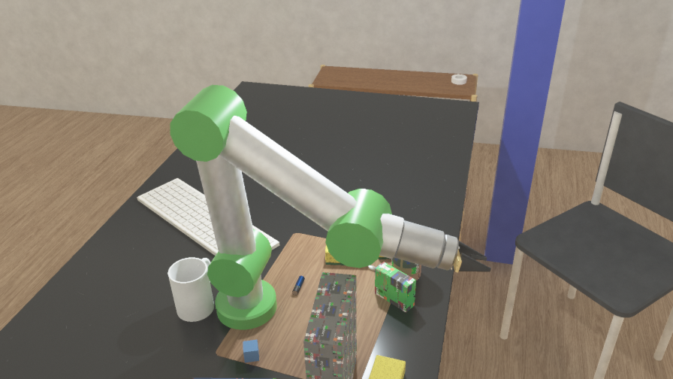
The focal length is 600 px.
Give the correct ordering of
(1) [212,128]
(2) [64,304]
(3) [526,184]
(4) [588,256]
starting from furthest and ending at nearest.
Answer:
1. (3) [526,184]
2. (4) [588,256]
3. (2) [64,304]
4. (1) [212,128]

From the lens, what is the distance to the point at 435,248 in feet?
3.376

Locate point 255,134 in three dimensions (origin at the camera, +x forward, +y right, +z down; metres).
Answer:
(1.030, -0.138, -0.095)

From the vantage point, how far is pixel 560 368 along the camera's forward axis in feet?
6.985

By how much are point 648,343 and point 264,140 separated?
185.9 cm

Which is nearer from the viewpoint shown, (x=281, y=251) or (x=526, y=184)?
(x=281, y=251)

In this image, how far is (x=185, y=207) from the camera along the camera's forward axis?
5.173 ft

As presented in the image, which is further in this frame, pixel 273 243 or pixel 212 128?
pixel 273 243

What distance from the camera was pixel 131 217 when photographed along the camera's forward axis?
5.166 ft

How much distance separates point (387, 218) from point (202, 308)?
46.5 cm

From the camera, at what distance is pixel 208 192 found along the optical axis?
1.089 meters

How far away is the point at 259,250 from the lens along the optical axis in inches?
47.16

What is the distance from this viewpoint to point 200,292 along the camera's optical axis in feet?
4.022

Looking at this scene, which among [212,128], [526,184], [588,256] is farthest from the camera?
[526,184]

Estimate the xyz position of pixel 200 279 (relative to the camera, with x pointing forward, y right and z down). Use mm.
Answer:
(1213, -273, 181)

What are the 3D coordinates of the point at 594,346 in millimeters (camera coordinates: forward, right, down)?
(2211, 949, 576)

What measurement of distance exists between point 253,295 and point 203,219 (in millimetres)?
375

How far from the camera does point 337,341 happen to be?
0.925m

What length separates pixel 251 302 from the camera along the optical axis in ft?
4.038

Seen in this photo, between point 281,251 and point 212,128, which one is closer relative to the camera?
point 212,128

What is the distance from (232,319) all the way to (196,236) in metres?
0.328

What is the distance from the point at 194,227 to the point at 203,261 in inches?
10.68

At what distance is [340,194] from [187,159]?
2.986 ft
